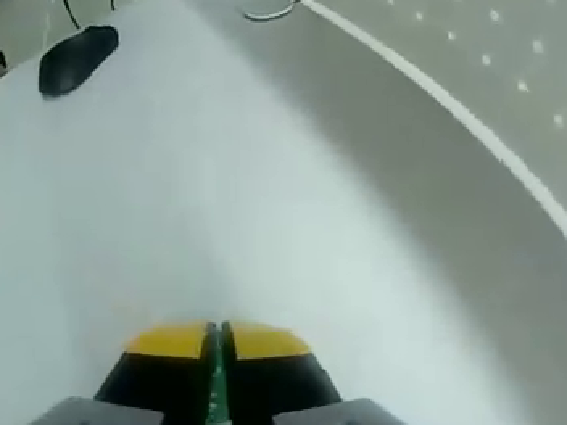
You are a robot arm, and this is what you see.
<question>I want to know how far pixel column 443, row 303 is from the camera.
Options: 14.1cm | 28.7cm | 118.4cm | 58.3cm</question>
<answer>14.1cm</answer>
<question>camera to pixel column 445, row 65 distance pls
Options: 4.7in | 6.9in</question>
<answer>6.9in</answer>
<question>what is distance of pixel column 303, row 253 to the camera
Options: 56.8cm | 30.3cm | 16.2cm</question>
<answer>16.2cm</answer>
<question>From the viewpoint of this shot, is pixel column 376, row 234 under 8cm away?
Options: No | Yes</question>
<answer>No</answer>
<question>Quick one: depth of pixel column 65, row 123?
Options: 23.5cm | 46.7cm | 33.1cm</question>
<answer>23.5cm</answer>
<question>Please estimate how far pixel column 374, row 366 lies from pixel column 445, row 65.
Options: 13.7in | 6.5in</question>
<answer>6.5in</answer>
